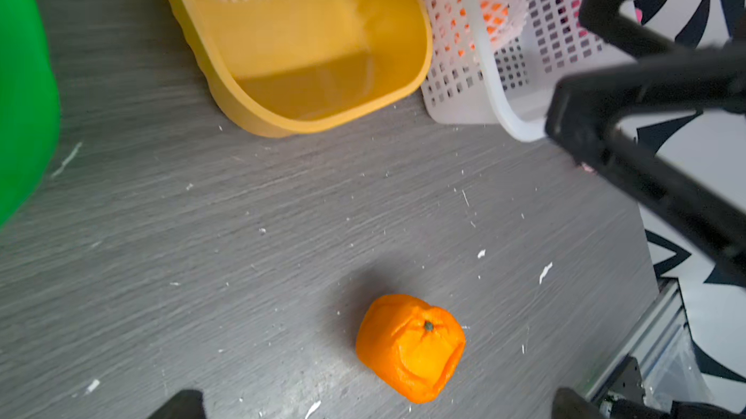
[request] Given a 7 in finger opening, is the orange at column 410, row 344 narrow enough?
(a) Yes
(b) No
[reply] a
[request] Compared to the yellow tub at column 307, row 57, is the white basket at column 474, row 91 more to the left or to the right in this photo?
(a) right
(b) left
[reply] a
[request] The yellow tub at column 307, row 57 is the goal: which vertical direction on screen gets the orange at column 410, row 344 there?
(a) down
(b) up
[reply] b
[request] Which way in the image, up or down, should the robot move the white basket at column 474, row 91 to put it at the orange at column 410, row 344?
(a) up
(b) down
[reply] b
